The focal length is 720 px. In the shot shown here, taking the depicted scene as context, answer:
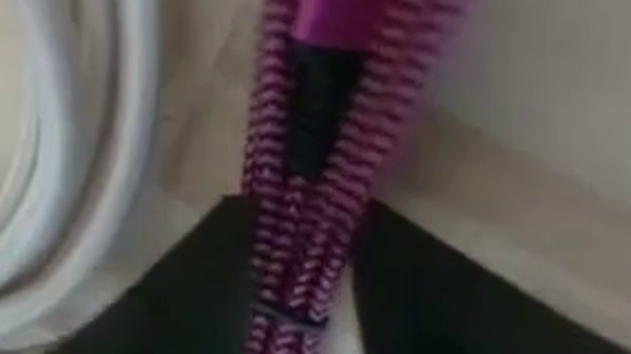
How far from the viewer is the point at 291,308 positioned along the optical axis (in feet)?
0.378

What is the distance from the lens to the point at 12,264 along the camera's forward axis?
4.80 inches

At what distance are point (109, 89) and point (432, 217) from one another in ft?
0.178

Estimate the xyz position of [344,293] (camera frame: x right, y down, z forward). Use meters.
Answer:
(0.004, 0.019, 0.123)

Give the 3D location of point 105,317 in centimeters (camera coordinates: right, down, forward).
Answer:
(-2.0, 1.3, 6.8)

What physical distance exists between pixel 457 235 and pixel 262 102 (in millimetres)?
37

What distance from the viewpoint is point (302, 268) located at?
112 mm

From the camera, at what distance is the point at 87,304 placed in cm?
14.5

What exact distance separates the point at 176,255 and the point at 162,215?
0.049 metres

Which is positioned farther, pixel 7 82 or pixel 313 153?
pixel 7 82

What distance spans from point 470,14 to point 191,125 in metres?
0.049

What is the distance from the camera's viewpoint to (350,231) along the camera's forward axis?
0.108 m

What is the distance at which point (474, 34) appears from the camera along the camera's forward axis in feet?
0.334

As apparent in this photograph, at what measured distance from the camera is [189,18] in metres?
0.112

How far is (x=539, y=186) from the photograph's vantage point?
109 mm

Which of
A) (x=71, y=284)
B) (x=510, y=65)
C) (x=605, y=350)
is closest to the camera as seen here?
(x=605, y=350)

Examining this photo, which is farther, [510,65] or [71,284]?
[71,284]
